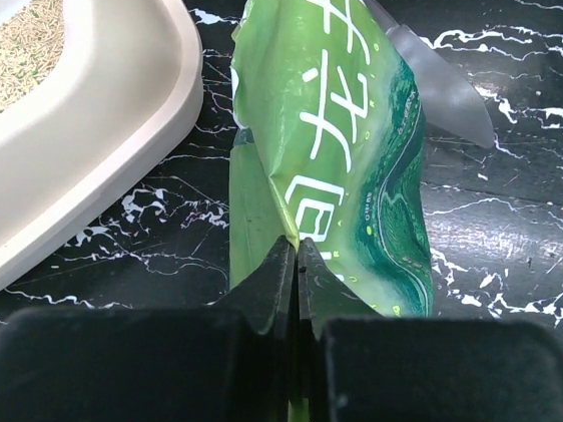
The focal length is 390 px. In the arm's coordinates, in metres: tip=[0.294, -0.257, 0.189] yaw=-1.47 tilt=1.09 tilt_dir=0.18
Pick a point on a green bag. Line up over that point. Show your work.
Green bag: at (327, 150)
Spot straight below the gripper: (295, 247)
Gap right in the picture ≈ 0.012 m
Gap up in the picture ≈ 0.037 m
Picture right, in the arm's axes = (cos(yaw), sin(yaw)) = (cos(-1.47), sin(-1.47)) = (0.101, -0.995)
Picture up, in the arm's axes = (-sin(yaw), cos(yaw)) = (0.995, 0.101)
Move = gap right × picture right + gap up × picture up = 0.012 × (0.101, -0.995) + 0.037 × (0.995, 0.101) = (0.038, -0.008) m
Goal = tip + move = (0.294, -0.257) + (0.038, -0.008) = (0.332, -0.265) m
Distance to move = √(0.038² + (-0.008)²) = 0.039 m
Lined up already (within 0.02 m)? 0.039 ≥ 0.02, so no
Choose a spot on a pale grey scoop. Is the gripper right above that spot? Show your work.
Pale grey scoop: at (452, 103)
Spot straight below the gripper: (295, 247)
Gap right in the picture ≈ 0.107 m
Gap up in the picture ≈ 0.138 m
Picture right, in the arm's axes = (cos(yaw), sin(yaw)) = (cos(-1.47), sin(-1.47)) = (0.101, -0.995)
Picture up, in the arm's axes = (-sin(yaw), cos(yaw)) = (0.995, 0.101)
Move = gap right × picture right + gap up × picture up = 0.107 × (0.101, -0.995) + 0.138 × (0.995, 0.101) = (0.148, -0.093) m
Goal = tip + move = (0.294, -0.257) + (0.148, -0.093) = (0.442, -0.350) m
Distance to move = √(0.148² + (-0.093)²) = 0.175 m
Lined up (within 0.02 m)? 0.175 ≥ 0.02, so no
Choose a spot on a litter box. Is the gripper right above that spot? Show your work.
Litter box: at (64, 150)
Spot straight below the gripper: (295, 247)
Gap right in the picture ≈ -0.161 m
Gap up in the picture ≈ 0.067 m
Picture right, in the arm's axes = (cos(yaw), sin(yaw)) = (cos(-1.47), sin(-1.47)) = (0.101, -0.995)
Picture up, in the arm's axes = (-sin(yaw), cos(yaw)) = (0.995, 0.101)
Move = gap right × picture right + gap up × picture up = -0.161 × (0.101, -0.995) + 0.067 × (0.995, 0.101) = (0.050, 0.167) m
Goal = tip + move = (0.294, -0.257) + (0.050, 0.167) = (0.344, -0.090) m
Distance to move = √(0.050² + 0.167²) = 0.174 m
Lined up (within 0.02 m)? 0.174 ≥ 0.02, so no
